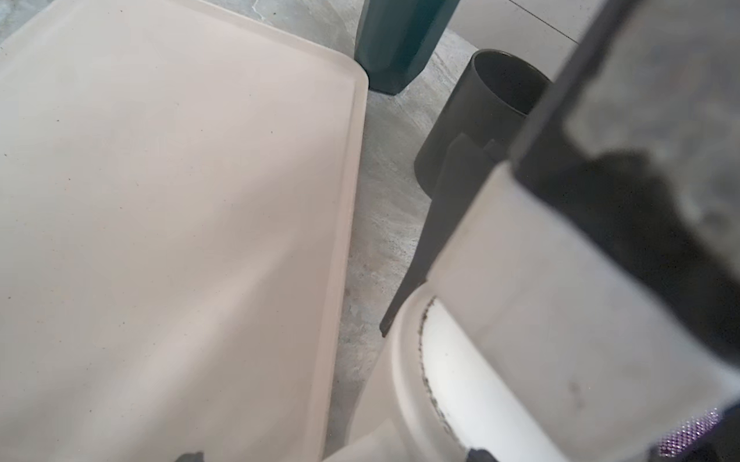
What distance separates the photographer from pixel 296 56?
0.39m

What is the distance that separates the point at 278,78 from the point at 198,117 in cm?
9.4

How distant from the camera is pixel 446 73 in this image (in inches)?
18.96

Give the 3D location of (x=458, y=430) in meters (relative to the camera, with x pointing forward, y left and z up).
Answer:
(0.103, -0.023, -0.049)

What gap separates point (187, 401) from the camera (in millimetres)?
186

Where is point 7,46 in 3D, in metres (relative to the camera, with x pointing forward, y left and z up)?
(0.266, 0.265, 0.126)

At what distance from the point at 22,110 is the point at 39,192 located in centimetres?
6.9

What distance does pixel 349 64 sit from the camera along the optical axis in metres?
0.41

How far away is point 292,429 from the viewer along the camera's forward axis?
7.79 inches

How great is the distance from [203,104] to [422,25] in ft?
0.65

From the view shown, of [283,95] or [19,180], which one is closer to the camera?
[19,180]

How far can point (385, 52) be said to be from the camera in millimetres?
375

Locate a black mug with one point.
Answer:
(478,113)

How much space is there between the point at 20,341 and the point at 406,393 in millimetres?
190

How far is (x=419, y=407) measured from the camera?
10.6cm

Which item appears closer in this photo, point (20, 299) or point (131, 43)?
point (20, 299)

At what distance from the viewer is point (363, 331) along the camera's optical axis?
0.805ft

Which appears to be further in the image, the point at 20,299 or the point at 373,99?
the point at 373,99
